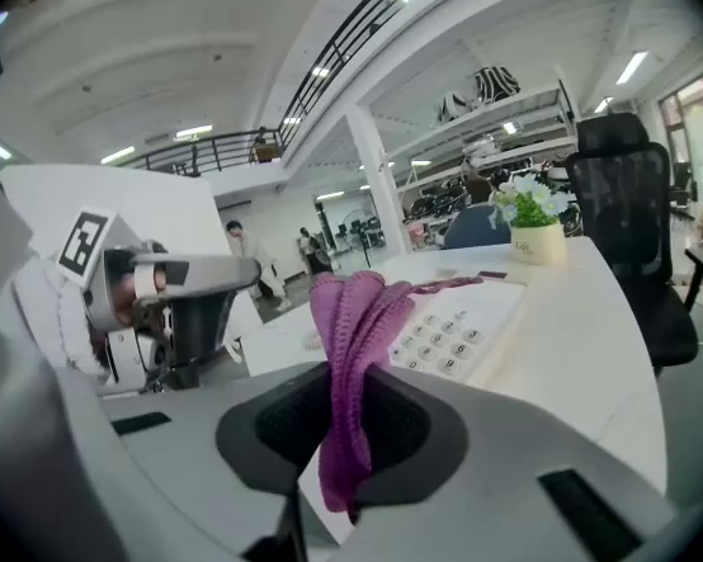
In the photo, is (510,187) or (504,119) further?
(504,119)

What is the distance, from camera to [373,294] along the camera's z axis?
10.4 cm

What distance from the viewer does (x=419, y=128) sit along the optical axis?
11.083ft

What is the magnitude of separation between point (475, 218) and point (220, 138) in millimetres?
4842

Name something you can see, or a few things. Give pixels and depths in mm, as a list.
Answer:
- purple cloth (355, 315): 99 mm

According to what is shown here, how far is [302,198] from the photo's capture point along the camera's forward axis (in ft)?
17.31

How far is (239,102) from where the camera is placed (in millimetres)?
3756

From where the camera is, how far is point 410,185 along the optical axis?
6.539 feet

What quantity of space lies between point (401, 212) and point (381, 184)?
429mm

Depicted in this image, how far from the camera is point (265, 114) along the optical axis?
15.216ft

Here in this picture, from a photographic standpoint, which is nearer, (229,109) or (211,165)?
(211,165)

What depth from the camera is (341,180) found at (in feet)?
18.16

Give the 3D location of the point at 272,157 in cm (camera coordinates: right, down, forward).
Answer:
(-188.9, -290.5, 382.8)

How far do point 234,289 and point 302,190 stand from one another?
5.90 meters

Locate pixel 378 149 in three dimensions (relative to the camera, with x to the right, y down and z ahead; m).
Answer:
(0.343, -1.623, 2.044)

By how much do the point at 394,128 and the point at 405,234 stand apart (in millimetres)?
2601

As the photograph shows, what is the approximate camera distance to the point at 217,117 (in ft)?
12.96
